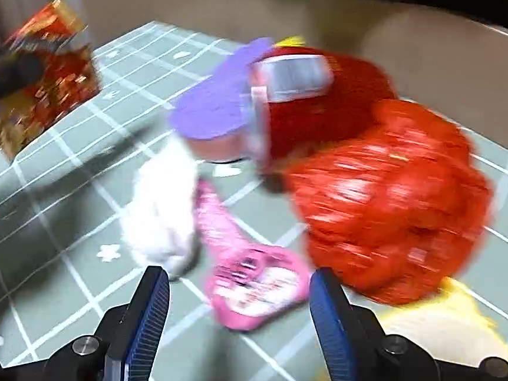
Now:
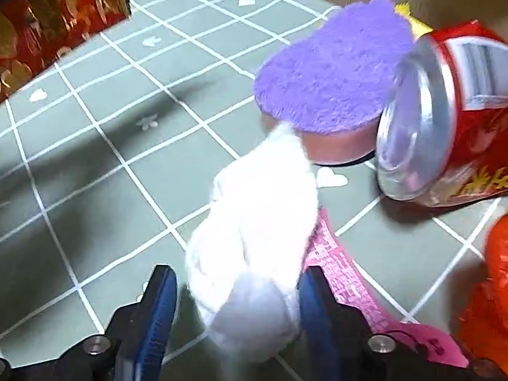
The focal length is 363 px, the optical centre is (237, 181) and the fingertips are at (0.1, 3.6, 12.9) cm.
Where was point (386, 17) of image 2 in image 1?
[264, 51]
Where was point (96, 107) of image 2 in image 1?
[73, 146]
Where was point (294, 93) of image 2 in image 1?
[194, 117]
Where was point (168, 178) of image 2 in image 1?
[118, 184]
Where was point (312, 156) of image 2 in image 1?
[203, 156]
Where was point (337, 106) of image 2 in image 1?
[221, 120]
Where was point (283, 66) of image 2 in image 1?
[189, 99]
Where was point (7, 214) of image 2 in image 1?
[15, 219]
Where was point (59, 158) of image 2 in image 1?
[50, 182]
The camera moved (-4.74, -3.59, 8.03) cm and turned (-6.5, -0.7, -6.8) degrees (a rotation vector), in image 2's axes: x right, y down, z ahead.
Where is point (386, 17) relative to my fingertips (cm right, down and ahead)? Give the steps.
Same point in image 1: (264, 51)
Lens distortion: too large to triangulate
Estimated depth ≈ 17.4 cm
Right of the camera ≈ 8.2 cm
Down from the camera ≈ -9.1 cm
From the fingertips = (right, down, depth) - fingertips = (8.2, -9.1, 17.4) - (0.1, 3.6, 12.9) = (8.1, -12.7, 4.5) cm
Between the fingers? no
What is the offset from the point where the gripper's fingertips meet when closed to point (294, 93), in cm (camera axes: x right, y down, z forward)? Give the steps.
Same point in image 1: (194, 117)
Lens distortion: small
Corrected for the turn = (194, 117) rotated by (6.5, 0.7, 6.8) degrees = (208, 69)
Disparity in x = 208 - 294 = -86 px
Pixels from centre = 208 - 237 = -29 px
Depth = (focal length · move right - pixels from centre · move ahead) / disparity = (363 · (-4.74) - (-29) · 8.03) / (-86) = (-1720.62 - (-232.87)) / (-86) = -1487.75 / (-86) = 17.3 cm
Right of the camera ≈ 2.8 cm
Down from the camera ≈ -4.4 cm
From the fingertips = (right, down, depth) - fingertips = (2.8, -4.4, 17.3) - (0.1, 3.6, 12.9) = (2.7, -8.0, 4.4) cm
Between the fingers? no
